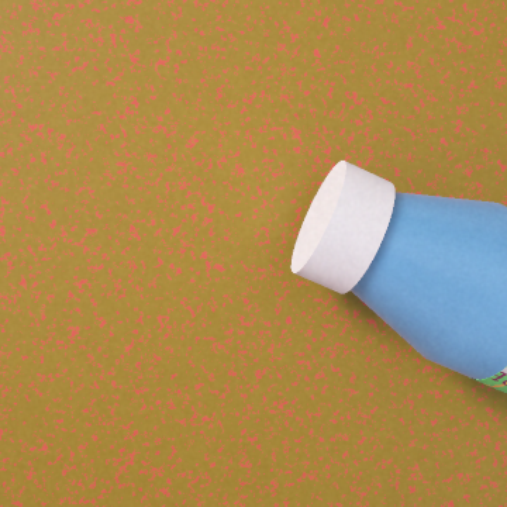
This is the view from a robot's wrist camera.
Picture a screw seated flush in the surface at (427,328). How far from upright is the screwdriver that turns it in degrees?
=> 53°
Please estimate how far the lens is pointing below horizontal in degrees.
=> 82°
